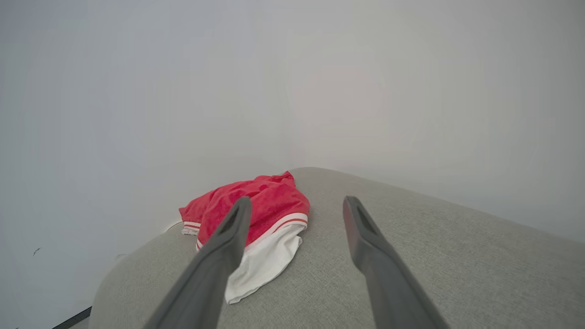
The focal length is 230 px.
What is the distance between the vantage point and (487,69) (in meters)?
0.336

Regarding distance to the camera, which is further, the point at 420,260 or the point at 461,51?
the point at 461,51

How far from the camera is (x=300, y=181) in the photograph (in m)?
0.505

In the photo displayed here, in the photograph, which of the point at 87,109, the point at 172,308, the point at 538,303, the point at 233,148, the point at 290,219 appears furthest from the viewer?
the point at 233,148

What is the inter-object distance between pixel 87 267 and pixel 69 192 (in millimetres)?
289

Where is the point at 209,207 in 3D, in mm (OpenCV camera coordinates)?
(-134, 73, 373)

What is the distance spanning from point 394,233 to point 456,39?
1.054 feet

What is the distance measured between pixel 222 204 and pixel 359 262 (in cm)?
31.5

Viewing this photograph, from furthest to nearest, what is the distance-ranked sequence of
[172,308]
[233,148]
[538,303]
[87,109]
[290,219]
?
[233,148], [87,109], [290,219], [538,303], [172,308]

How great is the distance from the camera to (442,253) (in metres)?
0.260

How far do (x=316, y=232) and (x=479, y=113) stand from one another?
33.7 cm

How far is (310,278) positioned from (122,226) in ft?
2.711

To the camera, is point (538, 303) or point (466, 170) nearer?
point (538, 303)

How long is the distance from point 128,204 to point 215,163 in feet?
1.073

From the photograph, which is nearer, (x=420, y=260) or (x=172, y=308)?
(x=172, y=308)

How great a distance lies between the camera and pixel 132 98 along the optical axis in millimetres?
713

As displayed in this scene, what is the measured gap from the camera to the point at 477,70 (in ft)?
1.133

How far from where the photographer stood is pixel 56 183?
2.197 feet

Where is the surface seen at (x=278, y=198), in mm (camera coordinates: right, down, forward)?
(-19, 52, 335)

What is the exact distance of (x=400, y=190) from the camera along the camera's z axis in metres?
0.408

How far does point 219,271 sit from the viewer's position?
0.074 m

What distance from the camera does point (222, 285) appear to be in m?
0.074

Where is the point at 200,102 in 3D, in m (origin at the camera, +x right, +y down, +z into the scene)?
(-0.327, -0.220, 0.813)
